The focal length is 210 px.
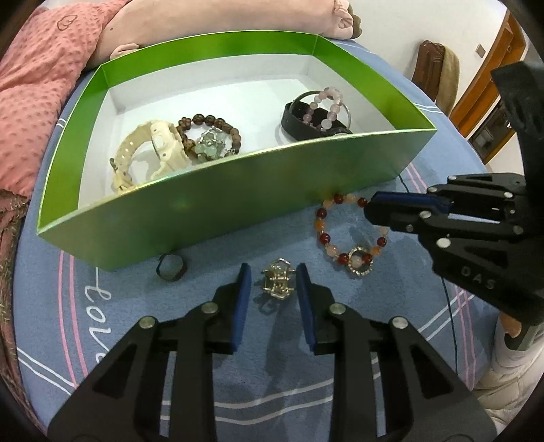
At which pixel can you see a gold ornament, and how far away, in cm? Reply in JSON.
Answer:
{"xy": [277, 280], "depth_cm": 11.5}

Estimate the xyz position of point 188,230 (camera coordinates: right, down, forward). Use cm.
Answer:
(-4.7, 0.8, 11.2)

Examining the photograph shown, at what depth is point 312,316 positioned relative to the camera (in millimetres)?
76

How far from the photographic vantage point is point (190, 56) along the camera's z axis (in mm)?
172

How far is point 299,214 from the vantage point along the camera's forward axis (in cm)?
15.4

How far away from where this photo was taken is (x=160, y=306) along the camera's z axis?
111mm

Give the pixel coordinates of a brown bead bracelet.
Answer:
(218, 125)

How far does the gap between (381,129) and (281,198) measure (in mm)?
148

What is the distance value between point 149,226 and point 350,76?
24.6 centimetres

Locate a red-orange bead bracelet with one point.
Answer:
(339, 237)

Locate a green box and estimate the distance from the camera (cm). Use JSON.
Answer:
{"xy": [210, 204], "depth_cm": 9.8}

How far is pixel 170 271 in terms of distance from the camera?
122mm

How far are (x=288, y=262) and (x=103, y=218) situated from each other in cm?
10.9

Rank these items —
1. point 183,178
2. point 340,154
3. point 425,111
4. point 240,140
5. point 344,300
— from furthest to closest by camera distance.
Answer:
point 425,111 → point 240,140 → point 344,300 → point 340,154 → point 183,178

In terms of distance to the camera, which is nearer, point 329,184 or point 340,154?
point 340,154

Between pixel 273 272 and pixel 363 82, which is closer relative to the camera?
pixel 273 272

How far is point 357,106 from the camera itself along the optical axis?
0.202 metres

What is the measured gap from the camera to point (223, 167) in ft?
0.257

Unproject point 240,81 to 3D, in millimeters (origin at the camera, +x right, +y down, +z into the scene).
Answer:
(-41, -173, 226)

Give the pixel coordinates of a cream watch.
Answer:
(150,153)

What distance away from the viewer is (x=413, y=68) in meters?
0.722

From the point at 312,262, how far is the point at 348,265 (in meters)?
0.026

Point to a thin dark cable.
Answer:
(449, 306)
